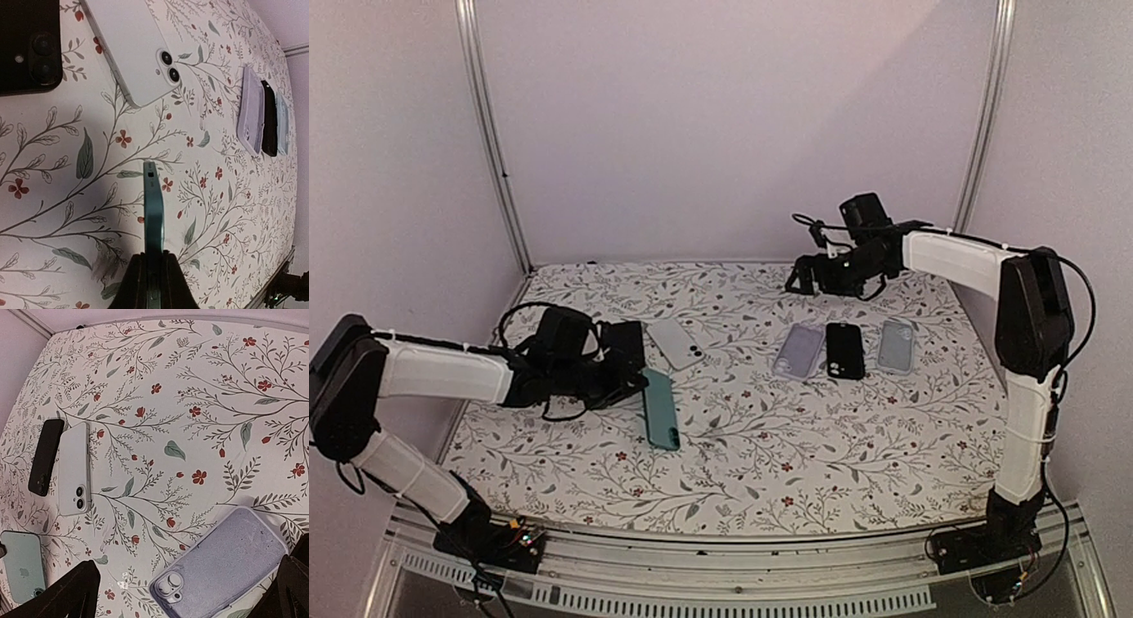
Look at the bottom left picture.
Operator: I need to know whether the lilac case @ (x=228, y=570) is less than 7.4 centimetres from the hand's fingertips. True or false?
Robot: False.
